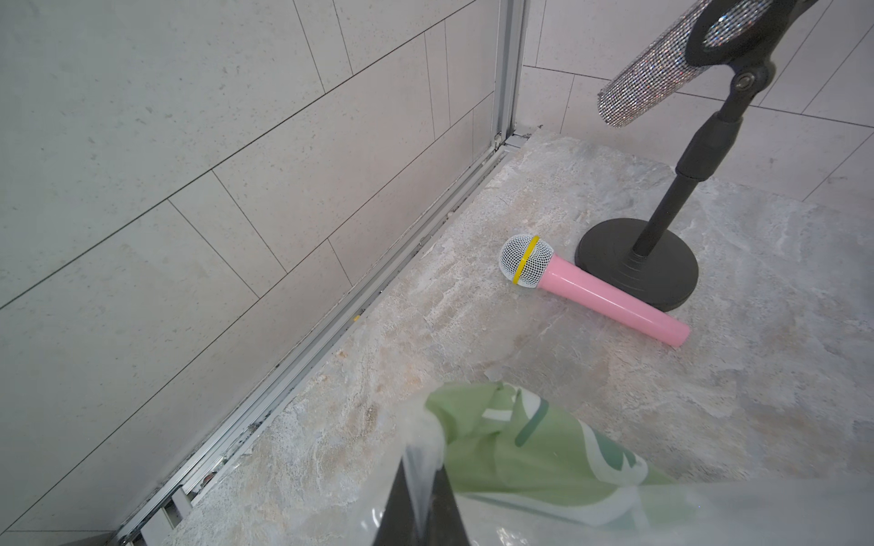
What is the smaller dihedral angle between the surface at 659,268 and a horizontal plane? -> about 6 degrees
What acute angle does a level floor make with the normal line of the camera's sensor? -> about 53 degrees
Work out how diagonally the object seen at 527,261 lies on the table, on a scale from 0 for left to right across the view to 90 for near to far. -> about 25 degrees
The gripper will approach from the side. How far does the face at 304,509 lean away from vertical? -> about 90 degrees
